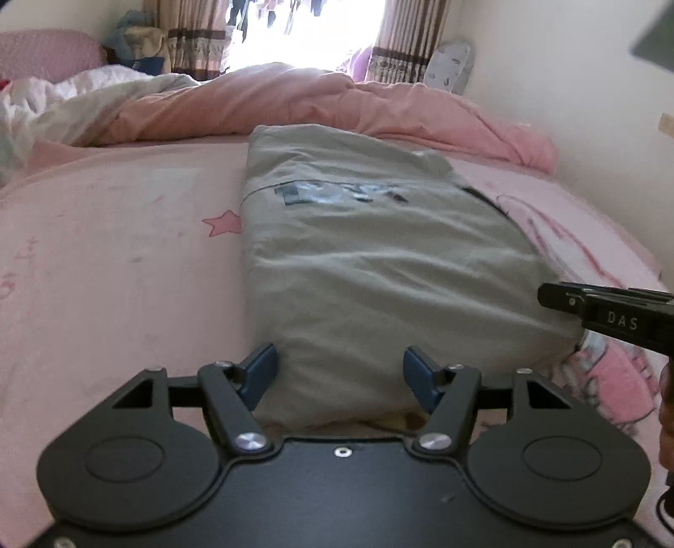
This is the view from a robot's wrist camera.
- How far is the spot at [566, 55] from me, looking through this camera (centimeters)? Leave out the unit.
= 110.9
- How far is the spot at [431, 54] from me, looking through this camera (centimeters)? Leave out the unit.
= 208.4
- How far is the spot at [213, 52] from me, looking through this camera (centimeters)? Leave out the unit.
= 168.9
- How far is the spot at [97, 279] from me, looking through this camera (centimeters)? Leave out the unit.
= 20.5
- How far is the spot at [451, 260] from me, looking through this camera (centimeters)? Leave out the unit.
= 22.4
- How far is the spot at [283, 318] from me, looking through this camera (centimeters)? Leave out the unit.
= 16.9
